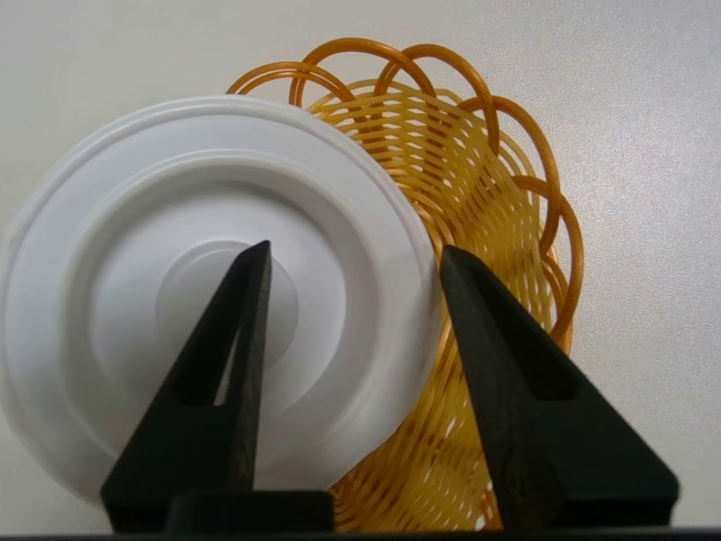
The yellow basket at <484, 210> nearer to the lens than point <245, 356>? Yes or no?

no

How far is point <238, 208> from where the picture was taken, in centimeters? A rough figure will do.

16 centimeters

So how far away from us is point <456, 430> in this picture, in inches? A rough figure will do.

6 inches

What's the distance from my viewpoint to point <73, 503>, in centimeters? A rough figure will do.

19 centimeters

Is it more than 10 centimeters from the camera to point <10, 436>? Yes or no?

yes

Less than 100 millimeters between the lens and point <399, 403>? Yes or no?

no

